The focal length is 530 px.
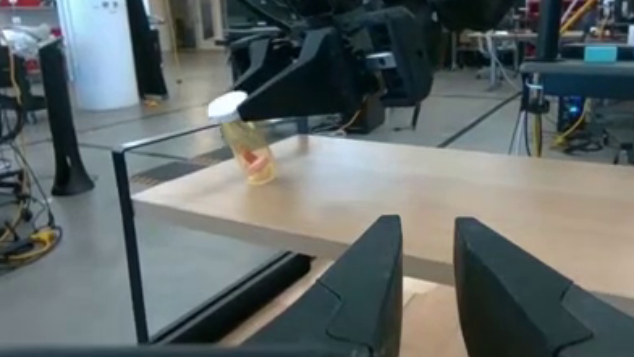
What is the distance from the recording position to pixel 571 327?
6.0 centimetres

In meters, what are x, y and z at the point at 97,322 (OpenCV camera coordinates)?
(-0.712, 0.470, 1.849)

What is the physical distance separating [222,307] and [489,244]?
45.3 centimetres

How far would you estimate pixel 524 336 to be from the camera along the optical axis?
0.213ft

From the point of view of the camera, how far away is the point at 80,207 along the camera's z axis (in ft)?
9.021

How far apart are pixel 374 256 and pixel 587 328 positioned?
0.035 meters

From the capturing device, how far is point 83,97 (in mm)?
4198

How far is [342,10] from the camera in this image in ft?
1.140

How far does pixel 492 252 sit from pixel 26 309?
7.175 feet

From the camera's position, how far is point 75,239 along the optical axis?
2434 mm

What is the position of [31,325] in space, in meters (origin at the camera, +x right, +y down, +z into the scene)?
(-0.929, 0.480, 1.873)

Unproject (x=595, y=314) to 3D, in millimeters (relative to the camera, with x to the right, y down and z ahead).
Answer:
(35, 17, 62)

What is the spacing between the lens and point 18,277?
217.3 cm

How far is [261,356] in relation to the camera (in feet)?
0.120

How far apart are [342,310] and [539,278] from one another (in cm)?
2.9

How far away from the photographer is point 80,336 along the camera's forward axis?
178.6 centimetres
